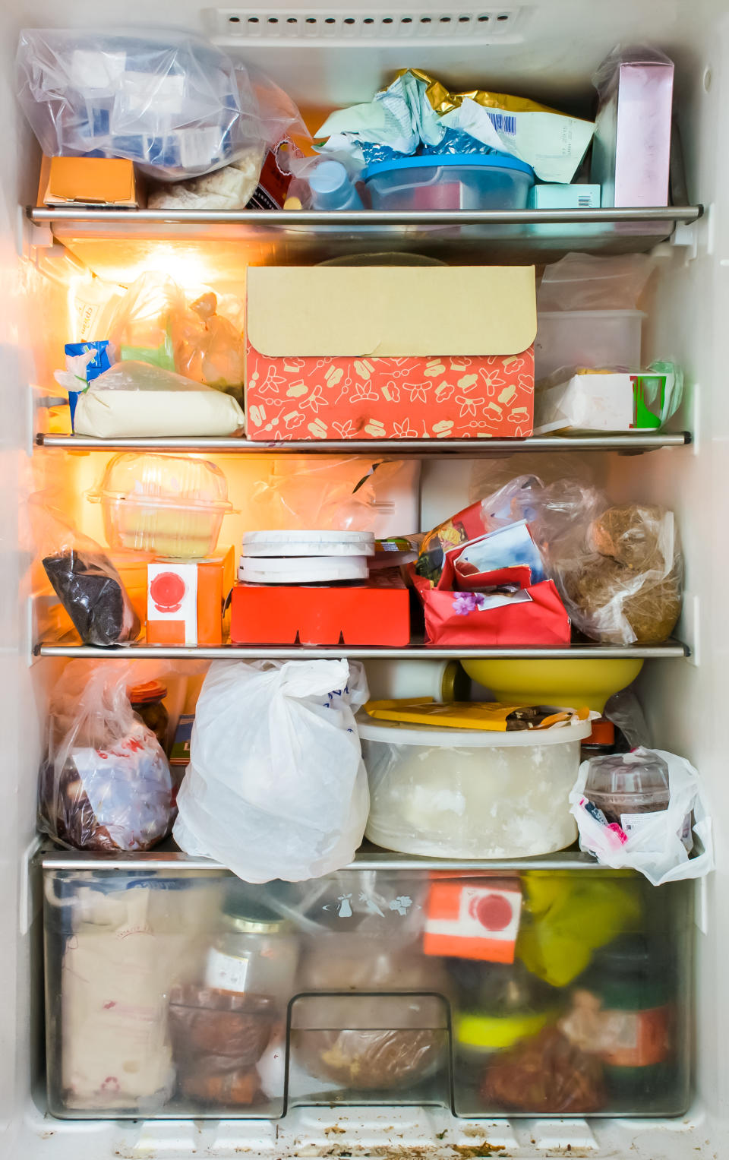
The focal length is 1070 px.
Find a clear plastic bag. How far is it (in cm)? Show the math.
Position in the image: (136, 99)
Endpoints: (17, 73), (259, 124)
Apparent size = √((259 − 17)² + (124 − 73)²) = 247 px
Physical size ≈ 18.7 cm
Depth = focal length × physical size ÷ apparent size = 1070 × 18.7 ÷ 247 = 81.0 cm
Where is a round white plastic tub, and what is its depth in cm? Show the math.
Position in the image: (469, 789)
Endpoints: (370, 785), (567, 791)
Apparent size = √((567 − 370)² + (791 − 785)²) = 197 px
Physical size ≈ 15.5 cm
Depth = focal length × physical size ÷ apparent size = 1070 × 15.5 ÷ 197 = 84.2 cm
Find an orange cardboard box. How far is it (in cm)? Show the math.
Position in the image: (389, 352)
Endpoints: (246, 354), (531, 349)
Apparent size = √((531 − 246)² + (354 − 349)²) = 285 px
Physical size ≈ 21.9 cm
Depth = focal length × physical size ÷ apparent size = 1070 × 21.9 ÷ 285 = 82.2 cm
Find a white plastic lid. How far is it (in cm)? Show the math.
Position in the image: (466, 737)
Endpoints: (357, 730), (589, 734)
Apparent size = √((589 − 357)² + (734 − 730)²) = 232 px
Physical size ≈ 18.2 cm
Depth = focal length × physical size ÷ apparent size = 1070 × 18.2 ÷ 232 = 83.9 cm
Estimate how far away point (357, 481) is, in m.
0.98
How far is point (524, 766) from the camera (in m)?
0.84
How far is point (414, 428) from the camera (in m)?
0.83
